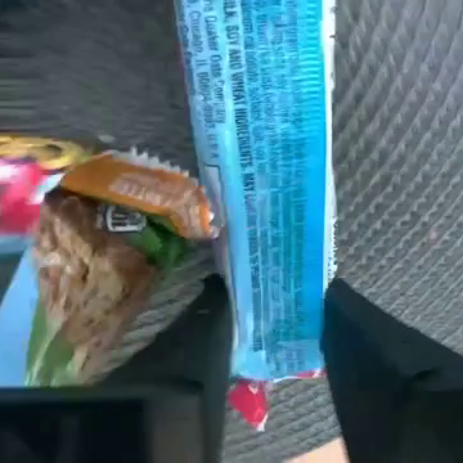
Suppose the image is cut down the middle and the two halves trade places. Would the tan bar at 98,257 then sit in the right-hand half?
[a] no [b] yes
b
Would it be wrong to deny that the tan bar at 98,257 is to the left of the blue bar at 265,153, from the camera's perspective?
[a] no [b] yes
b
